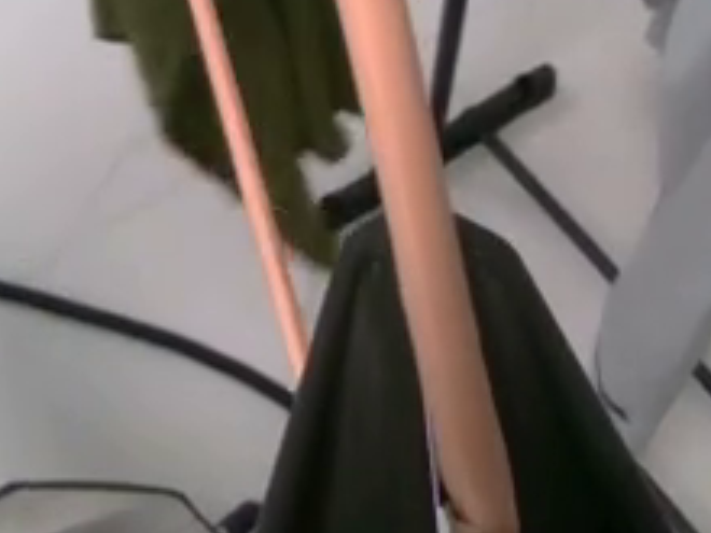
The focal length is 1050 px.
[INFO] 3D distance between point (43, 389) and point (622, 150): 31 inches.
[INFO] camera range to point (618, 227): 52 inches.
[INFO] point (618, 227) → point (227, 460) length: 22 inches.
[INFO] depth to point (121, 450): 45 inches.
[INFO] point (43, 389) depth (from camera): 46 inches.
